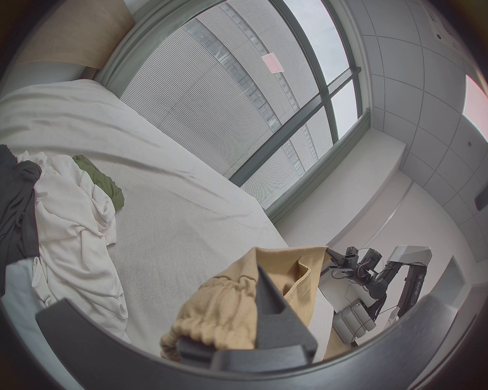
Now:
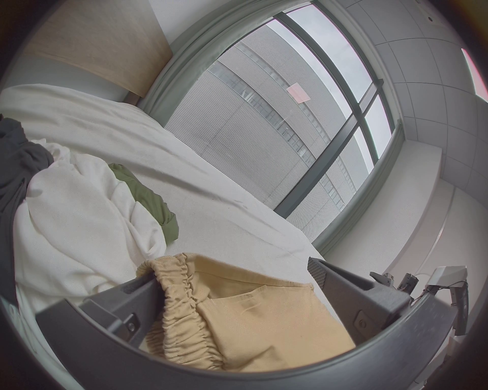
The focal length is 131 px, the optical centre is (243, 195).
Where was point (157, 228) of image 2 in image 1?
[108, 200]
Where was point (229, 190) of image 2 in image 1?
[179, 161]
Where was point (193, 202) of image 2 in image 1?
[138, 176]
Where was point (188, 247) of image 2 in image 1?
[132, 211]
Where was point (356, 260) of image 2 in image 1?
[304, 231]
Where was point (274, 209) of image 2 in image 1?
[232, 174]
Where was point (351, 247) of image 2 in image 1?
[303, 217]
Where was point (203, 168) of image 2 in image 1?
[154, 141]
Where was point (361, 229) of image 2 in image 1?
[313, 201]
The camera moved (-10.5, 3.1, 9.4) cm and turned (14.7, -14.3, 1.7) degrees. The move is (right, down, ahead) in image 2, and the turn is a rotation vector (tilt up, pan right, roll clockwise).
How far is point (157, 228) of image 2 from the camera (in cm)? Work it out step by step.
Match in image 1: (108, 200)
Lens distortion: too large to triangulate
Depth ≈ 13.7 cm
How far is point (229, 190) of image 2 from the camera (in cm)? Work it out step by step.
Match in image 1: (179, 161)
Lens distortion: too large to triangulate
Depth ≈ 65.9 cm
